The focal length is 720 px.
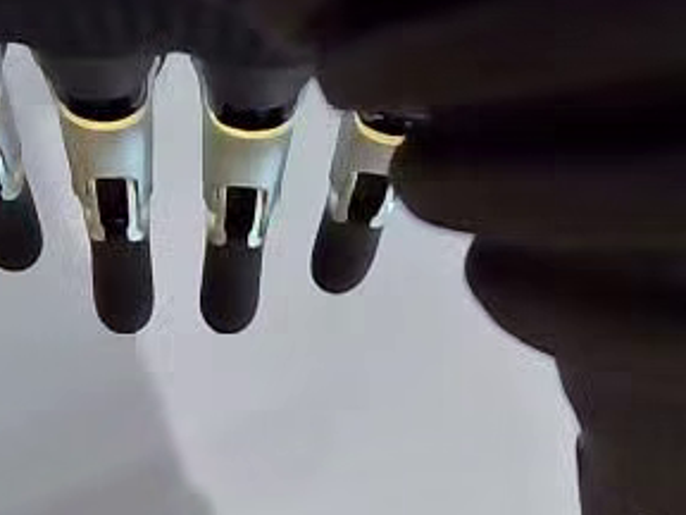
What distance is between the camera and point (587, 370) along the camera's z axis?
0.347 feet

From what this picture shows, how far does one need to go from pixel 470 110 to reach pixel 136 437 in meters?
0.562

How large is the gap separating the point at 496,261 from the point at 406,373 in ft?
1.963

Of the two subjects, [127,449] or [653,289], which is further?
[127,449]

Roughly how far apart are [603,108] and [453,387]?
641 millimetres

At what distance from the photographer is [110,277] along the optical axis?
0.548 feet

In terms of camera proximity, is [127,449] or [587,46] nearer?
[587,46]

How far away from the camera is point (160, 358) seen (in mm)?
624

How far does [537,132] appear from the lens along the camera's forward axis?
0.287 ft

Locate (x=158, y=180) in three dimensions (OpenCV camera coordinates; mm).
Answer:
(-180, -73, 702)

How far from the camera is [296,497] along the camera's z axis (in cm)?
60.5

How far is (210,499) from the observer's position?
0.581 meters

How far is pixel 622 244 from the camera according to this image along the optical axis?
0.088 meters

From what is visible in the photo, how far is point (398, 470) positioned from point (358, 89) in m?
0.607

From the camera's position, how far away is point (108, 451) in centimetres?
57.4

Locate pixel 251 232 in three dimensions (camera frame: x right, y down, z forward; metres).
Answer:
(-0.025, -0.006, 0.193)

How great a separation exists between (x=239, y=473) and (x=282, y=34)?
0.567m

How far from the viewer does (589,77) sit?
0.258ft

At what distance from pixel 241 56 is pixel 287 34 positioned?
0.013 meters

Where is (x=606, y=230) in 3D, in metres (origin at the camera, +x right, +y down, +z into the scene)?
(0.029, -0.002, 0.087)
